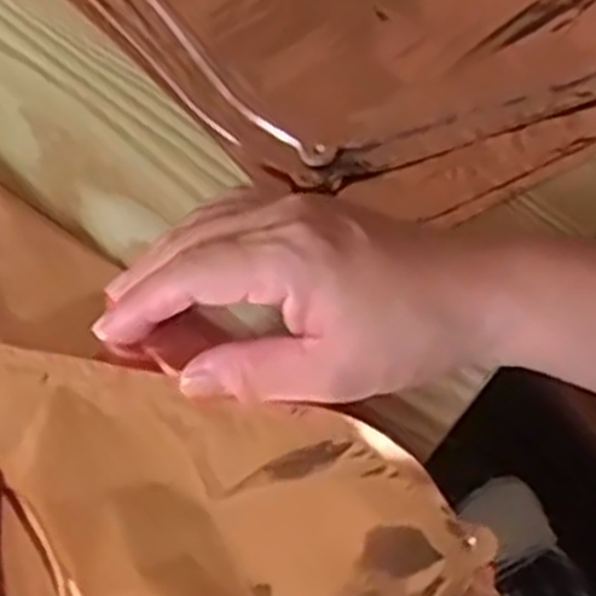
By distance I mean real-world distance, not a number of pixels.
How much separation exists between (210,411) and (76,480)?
55mm

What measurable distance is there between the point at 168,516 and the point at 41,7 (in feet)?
0.795

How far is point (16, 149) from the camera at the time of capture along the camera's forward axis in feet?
1.336

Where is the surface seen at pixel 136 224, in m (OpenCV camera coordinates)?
(-0.068, -0.031, 0.401)

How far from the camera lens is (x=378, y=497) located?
357 mm

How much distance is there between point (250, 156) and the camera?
42.1cm

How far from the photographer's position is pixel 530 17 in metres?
0.459

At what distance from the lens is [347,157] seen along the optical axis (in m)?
0.422

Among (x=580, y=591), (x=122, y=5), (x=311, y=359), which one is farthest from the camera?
(x=580, y=591)

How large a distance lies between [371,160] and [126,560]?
19.3 cm

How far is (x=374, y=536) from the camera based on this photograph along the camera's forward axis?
353mm

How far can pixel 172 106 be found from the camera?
0.425 metres

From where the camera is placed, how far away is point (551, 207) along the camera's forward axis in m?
0.429

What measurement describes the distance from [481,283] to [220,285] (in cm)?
8.9

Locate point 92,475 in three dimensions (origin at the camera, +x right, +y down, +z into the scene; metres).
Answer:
(-0.075, 0.064, 0.357)

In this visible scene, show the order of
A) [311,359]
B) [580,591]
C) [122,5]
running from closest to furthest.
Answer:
[311,359], [122,5], [580,591]

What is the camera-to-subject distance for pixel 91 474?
357 millimetres

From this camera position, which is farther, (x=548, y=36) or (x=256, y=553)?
(x=548, y=36)

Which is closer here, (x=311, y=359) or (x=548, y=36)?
(x=311, y=359)

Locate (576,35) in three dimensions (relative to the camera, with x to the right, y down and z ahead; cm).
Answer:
(13.1, -12.4, 46.1)

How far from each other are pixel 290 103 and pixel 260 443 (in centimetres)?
15.4

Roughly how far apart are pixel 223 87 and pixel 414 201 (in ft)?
0.324
